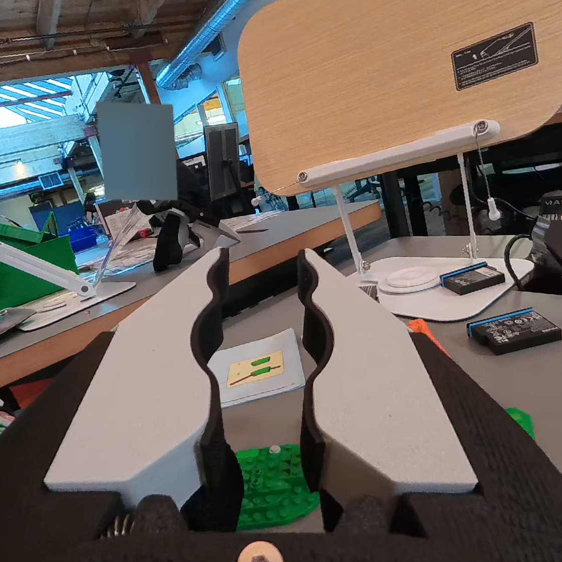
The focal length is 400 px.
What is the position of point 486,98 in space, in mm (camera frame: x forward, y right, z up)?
(412, 201, 180)

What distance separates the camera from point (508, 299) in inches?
16.30

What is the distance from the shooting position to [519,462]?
6.8cm

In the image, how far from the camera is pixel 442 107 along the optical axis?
0.430 metres

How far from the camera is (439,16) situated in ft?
1.394

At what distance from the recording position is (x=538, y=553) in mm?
56

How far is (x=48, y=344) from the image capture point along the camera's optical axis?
1.505 feet

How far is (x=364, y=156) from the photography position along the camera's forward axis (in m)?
0.448

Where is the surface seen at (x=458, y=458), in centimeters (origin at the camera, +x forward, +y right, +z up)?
(6.8, 2.9, -2.9)

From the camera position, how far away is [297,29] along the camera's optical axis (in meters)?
0.493

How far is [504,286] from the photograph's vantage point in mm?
432
